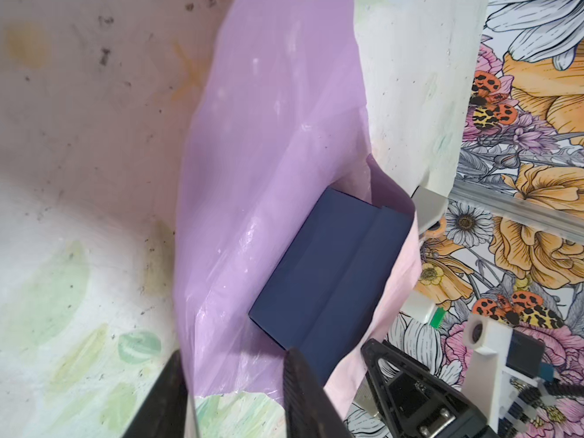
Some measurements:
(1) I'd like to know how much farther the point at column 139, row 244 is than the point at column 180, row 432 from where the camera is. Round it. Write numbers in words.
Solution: five centimetres
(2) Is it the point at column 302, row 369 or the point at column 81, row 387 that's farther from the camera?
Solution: the point at column 81, row 387
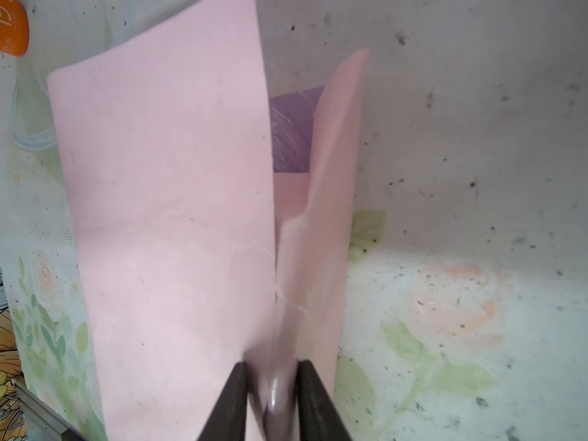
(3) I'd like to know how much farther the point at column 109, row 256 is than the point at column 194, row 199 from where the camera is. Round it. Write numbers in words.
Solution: three centimetres
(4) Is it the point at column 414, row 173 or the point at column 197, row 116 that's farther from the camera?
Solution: the point at column 414, row 173
